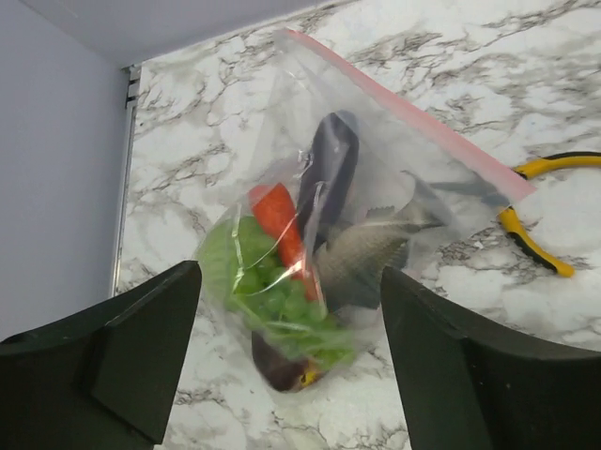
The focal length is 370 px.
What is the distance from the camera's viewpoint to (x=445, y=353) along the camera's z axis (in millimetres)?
80

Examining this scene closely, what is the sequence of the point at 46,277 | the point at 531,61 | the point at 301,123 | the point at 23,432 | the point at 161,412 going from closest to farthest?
1. the point at 23,432
2. the point at 161,412
3. the point at 531,61
4. the point at 301,123
5. the point at 46,277

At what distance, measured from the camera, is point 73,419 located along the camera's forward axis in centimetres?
7.0

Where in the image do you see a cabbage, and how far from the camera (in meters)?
(254, 281), 0.300 meters

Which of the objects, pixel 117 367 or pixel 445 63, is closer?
pixel 117 367

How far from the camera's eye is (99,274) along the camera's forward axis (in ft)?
1.786

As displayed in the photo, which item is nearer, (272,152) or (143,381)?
(143,381)

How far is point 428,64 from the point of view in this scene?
0.397 metres

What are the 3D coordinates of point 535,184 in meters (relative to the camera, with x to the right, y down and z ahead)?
(0.217, -0.042, 0.339)

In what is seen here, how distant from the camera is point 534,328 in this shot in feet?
1.053

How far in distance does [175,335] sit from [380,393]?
0.295 m

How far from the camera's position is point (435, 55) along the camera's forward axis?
39.6 cm

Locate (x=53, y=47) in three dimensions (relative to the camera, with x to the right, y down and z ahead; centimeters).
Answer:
(-34.5, -25.2, 50.2)

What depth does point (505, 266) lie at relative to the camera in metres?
0.338

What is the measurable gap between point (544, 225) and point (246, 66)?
399mm

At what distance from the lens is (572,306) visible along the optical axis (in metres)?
0.314

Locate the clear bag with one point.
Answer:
(375,188)

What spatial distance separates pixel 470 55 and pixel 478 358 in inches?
15.86

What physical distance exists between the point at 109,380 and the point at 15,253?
0.472m
